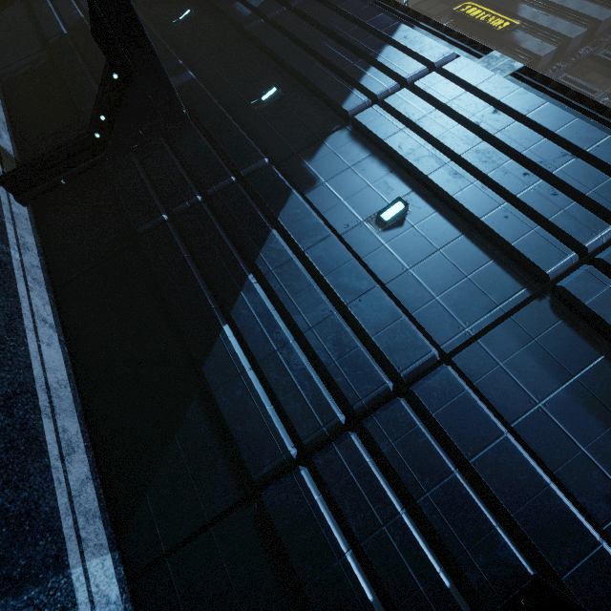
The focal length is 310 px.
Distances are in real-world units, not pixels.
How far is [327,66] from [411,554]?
11.4 m

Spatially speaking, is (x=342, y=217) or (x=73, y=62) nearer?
(x=342, y=217)

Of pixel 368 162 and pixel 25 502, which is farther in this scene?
pixel 368 162

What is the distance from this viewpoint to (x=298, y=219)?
21.7ft

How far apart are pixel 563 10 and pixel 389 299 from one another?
35.2m

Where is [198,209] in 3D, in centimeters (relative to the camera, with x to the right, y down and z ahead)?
(-251, -224, 714)

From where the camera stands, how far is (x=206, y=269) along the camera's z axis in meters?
6.40

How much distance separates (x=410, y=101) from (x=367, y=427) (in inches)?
306

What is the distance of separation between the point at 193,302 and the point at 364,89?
283 inches

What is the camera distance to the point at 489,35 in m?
24.1

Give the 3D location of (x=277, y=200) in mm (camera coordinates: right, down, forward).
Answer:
(-637, -2366, 6914)

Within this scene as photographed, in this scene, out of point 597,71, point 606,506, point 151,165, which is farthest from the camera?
point 597,71

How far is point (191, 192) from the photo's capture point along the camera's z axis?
7414 millimetres

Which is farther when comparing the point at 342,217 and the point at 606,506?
the point at 342,217

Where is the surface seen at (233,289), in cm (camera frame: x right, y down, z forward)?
(-144, -31, 611)

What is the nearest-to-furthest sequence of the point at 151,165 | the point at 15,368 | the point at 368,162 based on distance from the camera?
the point at 15,368
the point at 368,162
the point at 151,165

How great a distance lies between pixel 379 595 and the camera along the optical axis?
4.07 metres

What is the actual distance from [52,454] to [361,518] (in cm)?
469

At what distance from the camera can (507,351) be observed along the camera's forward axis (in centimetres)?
511

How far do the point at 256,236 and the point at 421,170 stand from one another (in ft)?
12.8

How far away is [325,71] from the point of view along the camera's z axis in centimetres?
868

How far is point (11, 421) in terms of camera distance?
4363mm

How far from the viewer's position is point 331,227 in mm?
6781
